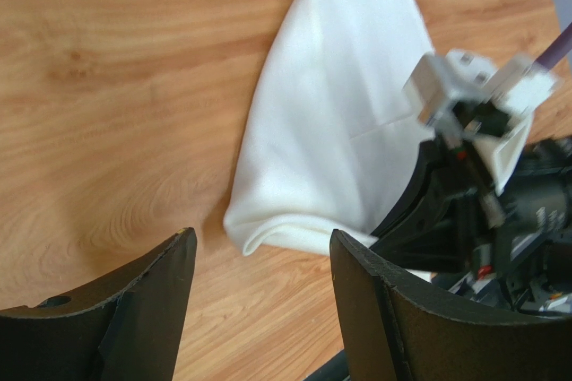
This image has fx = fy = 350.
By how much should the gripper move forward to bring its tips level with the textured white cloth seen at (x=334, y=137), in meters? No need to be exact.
about 0.15 meters
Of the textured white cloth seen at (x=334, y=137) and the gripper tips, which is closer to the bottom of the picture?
the gripper tips
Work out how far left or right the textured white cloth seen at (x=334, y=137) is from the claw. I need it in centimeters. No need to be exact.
right by 6 centimeters
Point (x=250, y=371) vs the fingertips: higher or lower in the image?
lower
